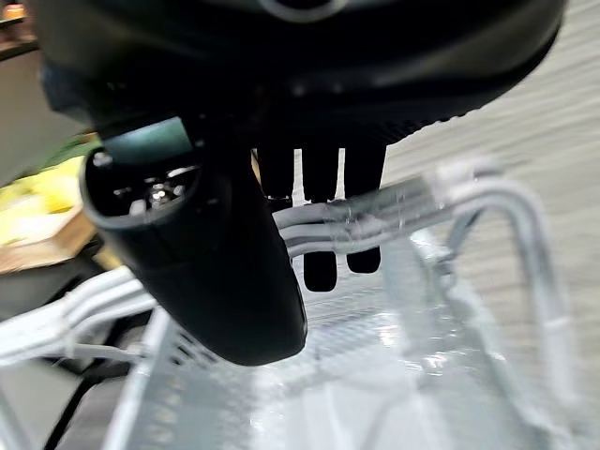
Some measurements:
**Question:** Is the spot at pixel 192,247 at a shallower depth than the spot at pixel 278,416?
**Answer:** Yes

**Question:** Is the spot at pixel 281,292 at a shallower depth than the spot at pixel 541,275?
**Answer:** Yes

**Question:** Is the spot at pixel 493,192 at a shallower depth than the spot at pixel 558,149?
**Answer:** Yes

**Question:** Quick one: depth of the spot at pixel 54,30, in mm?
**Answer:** Approx. 43mm

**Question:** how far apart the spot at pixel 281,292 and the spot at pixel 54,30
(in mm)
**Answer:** Approx. 66mm

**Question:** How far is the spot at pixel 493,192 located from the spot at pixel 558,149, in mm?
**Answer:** Approx. 1293mm

